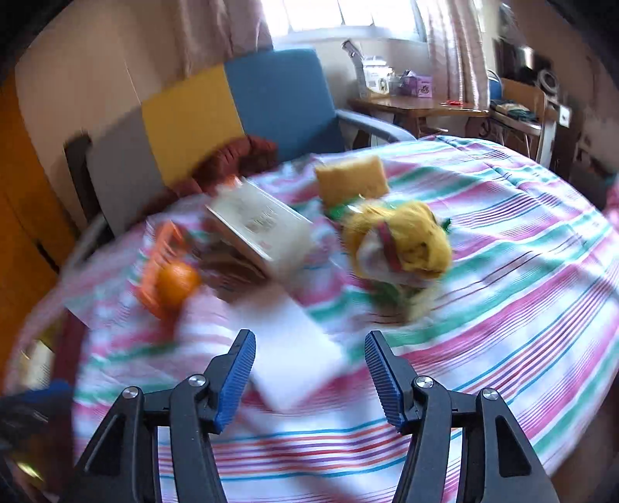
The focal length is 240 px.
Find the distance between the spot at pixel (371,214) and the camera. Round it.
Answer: Approximately 16 cm
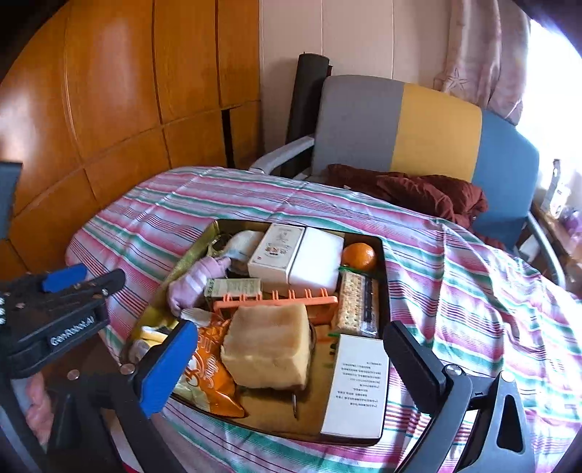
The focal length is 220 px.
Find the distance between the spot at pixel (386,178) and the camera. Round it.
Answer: Approximately 66 cm
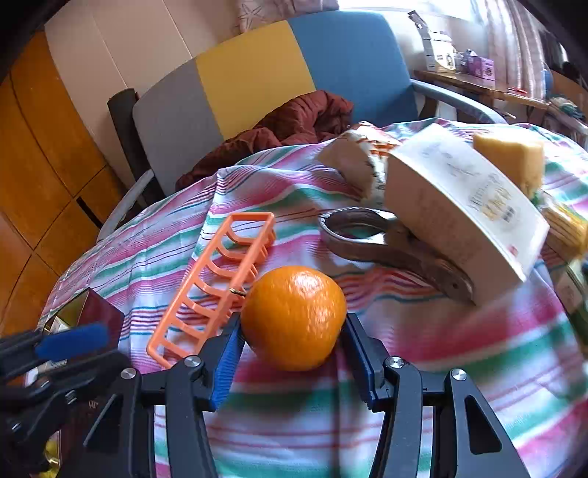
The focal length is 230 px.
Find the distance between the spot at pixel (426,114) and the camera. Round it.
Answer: Approximately 83 cm
